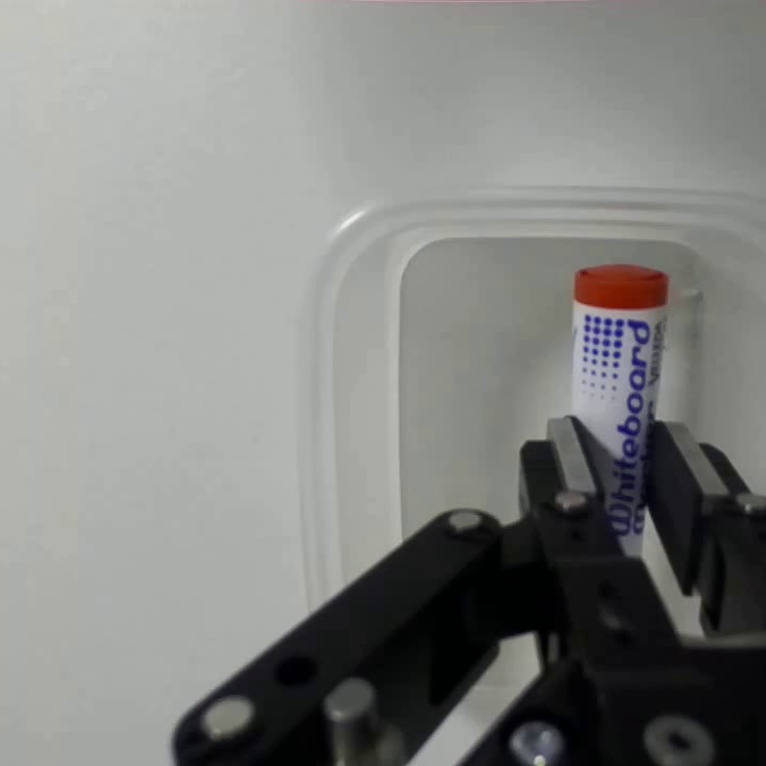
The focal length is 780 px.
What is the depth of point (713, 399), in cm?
22.2
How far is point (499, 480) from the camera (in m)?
0.23
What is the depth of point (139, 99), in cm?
19.7
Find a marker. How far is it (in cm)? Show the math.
Position in the image: (619, 362)
Edges: (572, 402), (652, 409)
Apparent size = √((652 - 572)² + (409 - 402)²) = 80 px
Actual size ≈ 1.7 cm
Distance from the camera = focal length × actual size / apparent size = 780 × 1.7 / 80 = 16.6 cm
